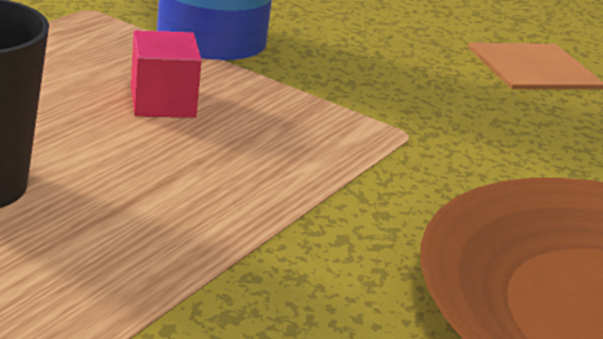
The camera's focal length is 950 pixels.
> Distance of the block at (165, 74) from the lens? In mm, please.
614
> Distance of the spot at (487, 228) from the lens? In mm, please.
538
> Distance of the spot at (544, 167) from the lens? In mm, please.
643
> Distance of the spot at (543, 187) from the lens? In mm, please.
574
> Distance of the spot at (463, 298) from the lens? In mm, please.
473
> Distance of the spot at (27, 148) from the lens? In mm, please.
507
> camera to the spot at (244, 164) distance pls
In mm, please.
589
